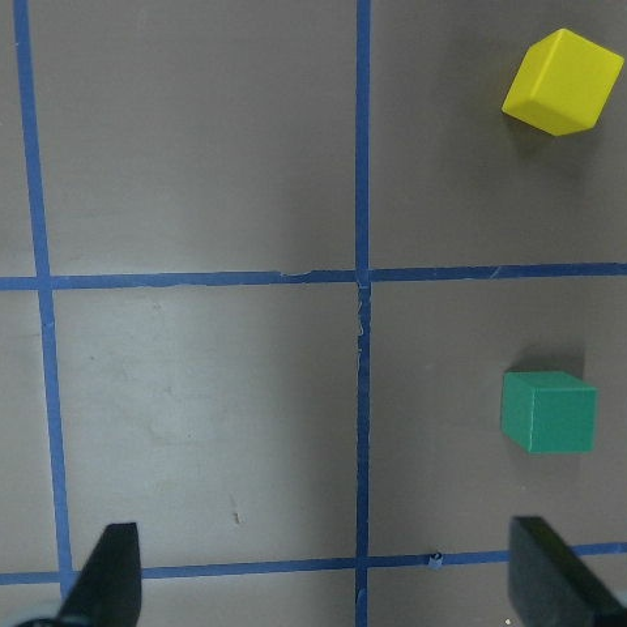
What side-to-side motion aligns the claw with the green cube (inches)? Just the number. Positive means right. +7.4
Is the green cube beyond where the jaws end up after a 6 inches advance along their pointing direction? yes
